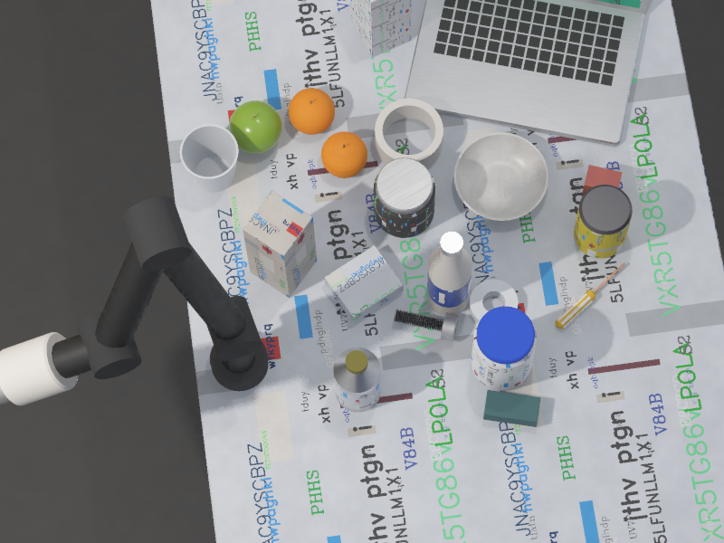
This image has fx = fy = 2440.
<question>i need the depth for the block near (511, 408)</question>
<answer>11.1 feet</answer>
<question>How far does the bottle near (357, 379) sit from the block near (511, 408)?</question>
<answer>0.8 feet</answer>
<question>What distance separates the bowl near (500, 176) from the camera?</question>
<answer>11.5 feet</answer>
<question>i need the depth for the bottle near (357, 379)</question>
<answer>10.8 feet</answer>
<question>What's the depth to point (212, 169)?</question>
<answer>11.5 feet</answer>
<question>Assess if point (544, 87) is at a larger distance from the camera than point (717, 90).</question>
<answer>no</answer>
<question>Let me know the depth of point (533, 102).</question>
<answer>11.6 feet</answer>
<question>Point (126, 329) vs point (488, 42), which is nearer the lens?</question>
<answer>point (126, 329)</answer>
